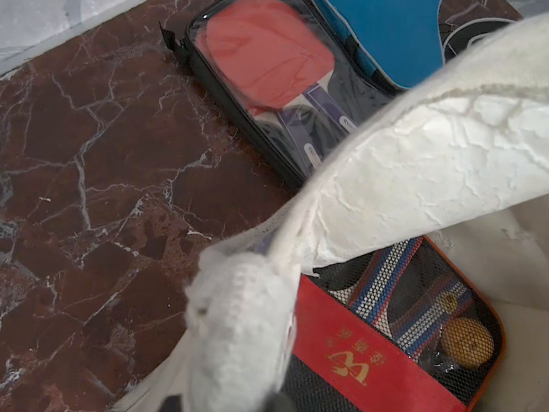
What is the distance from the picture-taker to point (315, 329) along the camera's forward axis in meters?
0.30

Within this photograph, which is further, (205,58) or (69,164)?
(205,58)

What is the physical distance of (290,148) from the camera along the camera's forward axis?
1.351 ft

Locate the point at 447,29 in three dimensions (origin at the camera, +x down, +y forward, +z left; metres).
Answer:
(-0.241, 0.564, -0.246)

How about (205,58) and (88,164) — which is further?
(205,58)

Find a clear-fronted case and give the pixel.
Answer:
(264, 56)

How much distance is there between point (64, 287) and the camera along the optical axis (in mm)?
330

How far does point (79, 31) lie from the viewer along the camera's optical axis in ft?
1.39

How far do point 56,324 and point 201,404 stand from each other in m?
0.32

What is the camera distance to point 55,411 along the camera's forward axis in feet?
0.97

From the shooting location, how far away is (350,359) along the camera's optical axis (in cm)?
29.3

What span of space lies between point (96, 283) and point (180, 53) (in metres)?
0.28

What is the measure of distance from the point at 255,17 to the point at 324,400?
1.351 feet

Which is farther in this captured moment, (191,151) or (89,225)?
(191,151)

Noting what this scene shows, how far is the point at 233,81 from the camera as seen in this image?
0.42 meters

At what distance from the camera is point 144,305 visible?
1.131ft

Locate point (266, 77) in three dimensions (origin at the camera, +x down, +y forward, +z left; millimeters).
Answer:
(-146, 435, 13)

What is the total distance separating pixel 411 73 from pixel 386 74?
31 millimetres
